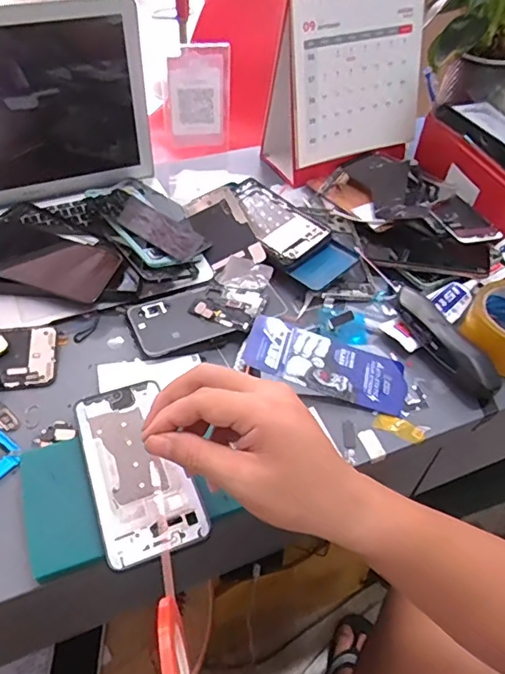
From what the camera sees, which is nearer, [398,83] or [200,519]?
[200,519]

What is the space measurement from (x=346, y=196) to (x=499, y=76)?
30.3cm

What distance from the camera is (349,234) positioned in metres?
0.658

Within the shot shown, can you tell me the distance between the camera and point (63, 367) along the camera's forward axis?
0.511 metres

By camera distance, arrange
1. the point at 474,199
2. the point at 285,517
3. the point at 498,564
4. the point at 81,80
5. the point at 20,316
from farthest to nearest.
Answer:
the point at 81,80
the point at 474,199
the point at 20,316
the point at 498,564
the point at 285,517

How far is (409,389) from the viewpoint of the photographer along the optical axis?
511 mm

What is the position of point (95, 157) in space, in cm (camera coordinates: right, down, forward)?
(-22.0, -25.0, 72.6)

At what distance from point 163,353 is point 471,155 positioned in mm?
474

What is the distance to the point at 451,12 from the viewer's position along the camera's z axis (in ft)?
2.675

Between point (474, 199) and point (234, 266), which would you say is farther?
point (474, 199)

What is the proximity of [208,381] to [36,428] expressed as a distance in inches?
8.20

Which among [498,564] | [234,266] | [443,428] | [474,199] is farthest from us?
[474,199]

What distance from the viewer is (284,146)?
74.8 centimetres

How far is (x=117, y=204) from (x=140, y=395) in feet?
0.896

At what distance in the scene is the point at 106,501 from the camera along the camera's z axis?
39.2 centimetres

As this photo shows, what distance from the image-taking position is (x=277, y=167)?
0.778m

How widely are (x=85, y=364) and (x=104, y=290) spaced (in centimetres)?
8.8

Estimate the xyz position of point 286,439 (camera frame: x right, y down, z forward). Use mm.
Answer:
(21, 62, 312)

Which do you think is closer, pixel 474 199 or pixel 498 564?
pixel 498 564

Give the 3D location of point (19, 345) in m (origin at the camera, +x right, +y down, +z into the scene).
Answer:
(-0.233, 0.009, 0.514)

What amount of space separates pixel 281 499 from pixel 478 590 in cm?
16.7

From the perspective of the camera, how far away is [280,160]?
2.523ft

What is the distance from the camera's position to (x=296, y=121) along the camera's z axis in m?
0.700
